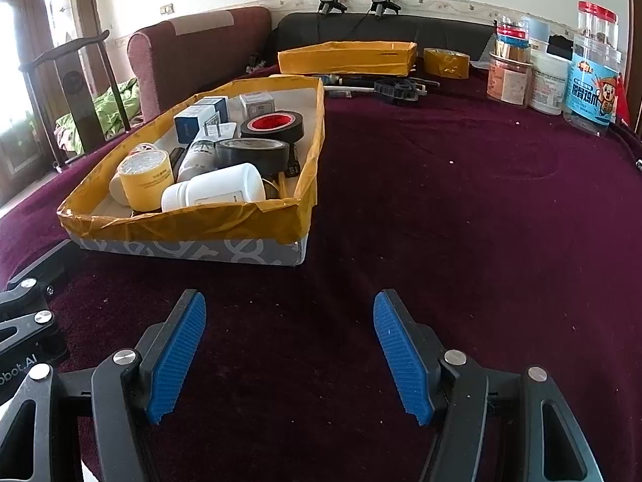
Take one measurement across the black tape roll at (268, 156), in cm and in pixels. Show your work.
Real size ≈ 5.6 cm
Edge pixels: (215, 154), (289, 158)
Size in the image = √((289 − 215)² + (158 − 154)²) = 74 px
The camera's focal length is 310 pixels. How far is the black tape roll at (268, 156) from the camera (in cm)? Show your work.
Distance = focal length × real size ÷ size in the image = 310 × 5.6 ÷ 74 = 23.5 cm
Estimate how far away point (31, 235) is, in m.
0.224
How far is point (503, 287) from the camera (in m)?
0.153
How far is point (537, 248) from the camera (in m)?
0.171
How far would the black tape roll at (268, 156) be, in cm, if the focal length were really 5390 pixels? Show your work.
Distance = focal length × real size ÷ size in the image = 5390 × 5.6 ÷ 74 = 407.9 cm
